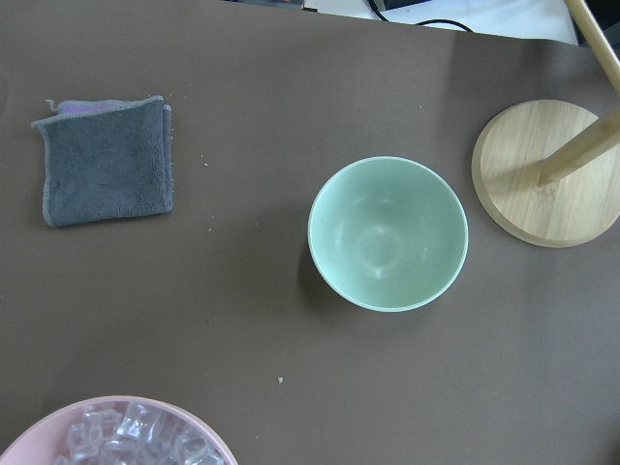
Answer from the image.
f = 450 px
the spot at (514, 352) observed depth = 40.6 centimetres
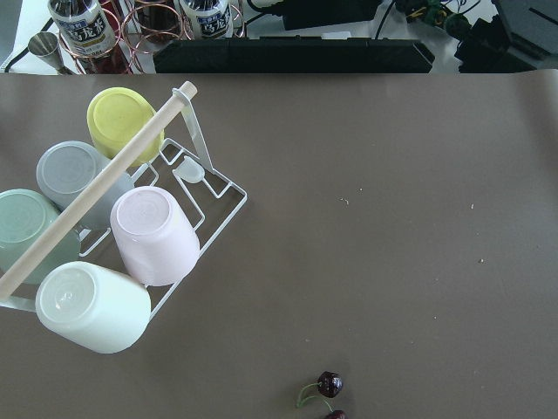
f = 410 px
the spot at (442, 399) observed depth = 45.8 centimetres
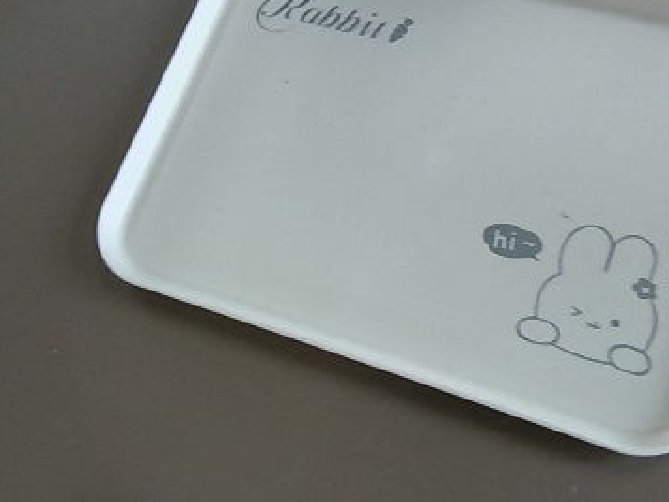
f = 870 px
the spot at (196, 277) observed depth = 43.9 centimetres
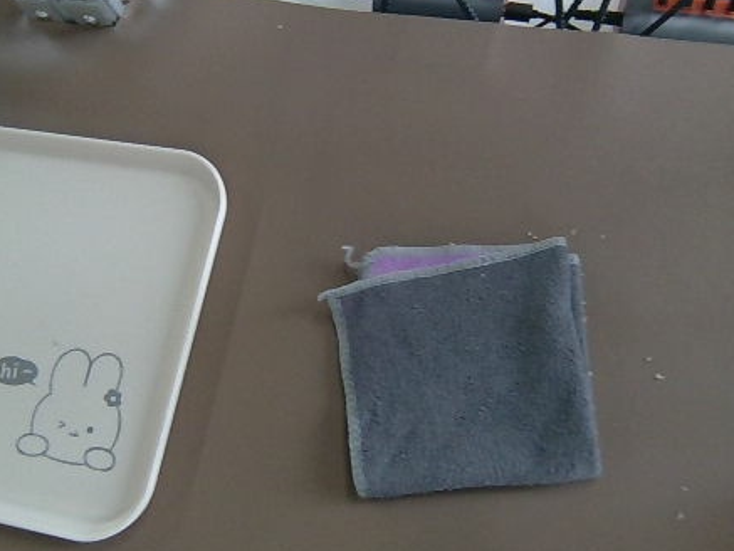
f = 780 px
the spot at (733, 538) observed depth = 36.3 centimetres
